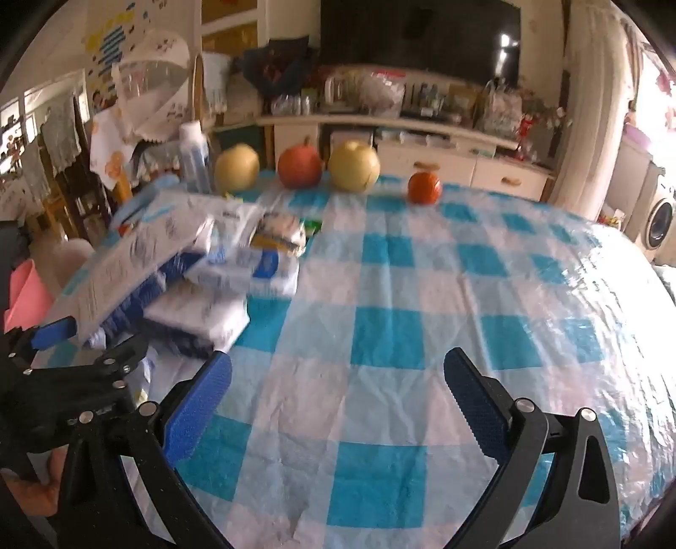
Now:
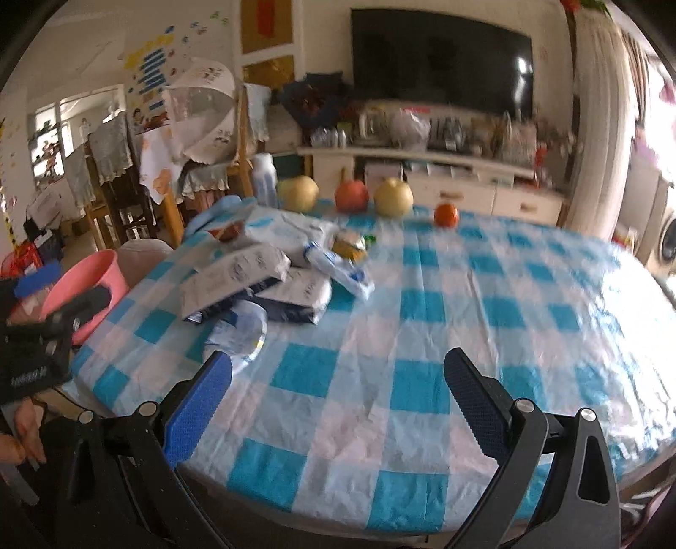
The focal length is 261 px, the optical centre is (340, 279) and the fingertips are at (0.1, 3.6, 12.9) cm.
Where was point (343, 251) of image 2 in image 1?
[268, 247]
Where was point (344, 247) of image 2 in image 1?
[269, 242]
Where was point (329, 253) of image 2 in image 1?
[246, 252]
